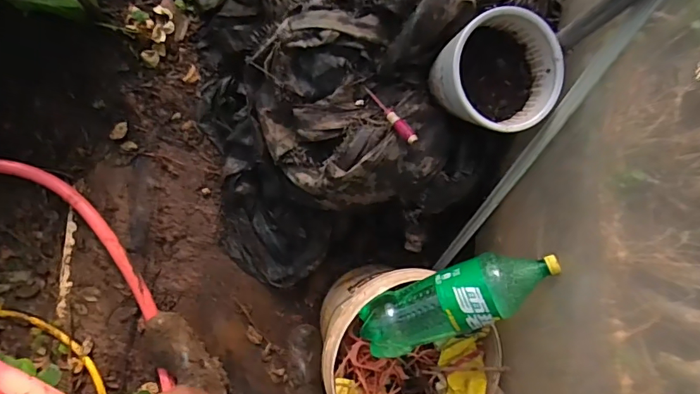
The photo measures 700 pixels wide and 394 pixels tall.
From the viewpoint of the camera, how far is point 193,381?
36.80 inches

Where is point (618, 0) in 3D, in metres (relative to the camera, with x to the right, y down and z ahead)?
(0.355, -0.259, 0.615)

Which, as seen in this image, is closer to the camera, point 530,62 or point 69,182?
point 530,62

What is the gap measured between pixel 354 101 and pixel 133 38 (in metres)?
0.55

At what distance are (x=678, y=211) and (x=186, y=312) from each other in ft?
4.31

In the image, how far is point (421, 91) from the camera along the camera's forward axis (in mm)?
840

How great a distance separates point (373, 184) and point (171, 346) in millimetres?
576

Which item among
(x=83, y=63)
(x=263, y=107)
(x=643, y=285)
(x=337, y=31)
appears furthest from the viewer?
(x=643, y=285)

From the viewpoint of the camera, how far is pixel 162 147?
1.08 metres

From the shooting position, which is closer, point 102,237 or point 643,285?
point 102,237

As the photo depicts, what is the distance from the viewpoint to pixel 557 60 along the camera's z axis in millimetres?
740

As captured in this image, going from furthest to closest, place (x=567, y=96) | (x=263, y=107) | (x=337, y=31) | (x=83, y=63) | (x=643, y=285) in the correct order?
(x=643, y=285)
(x=83, y=63)
(x=263, y=107)
(x=337, y=31)
(x=567, y=96)

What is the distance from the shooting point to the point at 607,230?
1.04m

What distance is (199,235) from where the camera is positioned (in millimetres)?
1086

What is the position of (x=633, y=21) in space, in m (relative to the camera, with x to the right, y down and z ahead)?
(0.372, -0.230, 0.612)

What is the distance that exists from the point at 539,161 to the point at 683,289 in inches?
26.50

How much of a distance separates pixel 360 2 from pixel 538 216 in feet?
1.64

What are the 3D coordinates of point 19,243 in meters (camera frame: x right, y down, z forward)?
(-0.748, 0.105, 1.055)

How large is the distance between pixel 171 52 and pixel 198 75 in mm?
79

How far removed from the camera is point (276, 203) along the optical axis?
42.84 inches

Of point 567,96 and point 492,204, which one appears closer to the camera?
point 567,96

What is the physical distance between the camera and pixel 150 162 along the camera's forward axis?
1065mm

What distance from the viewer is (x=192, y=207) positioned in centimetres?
108.5
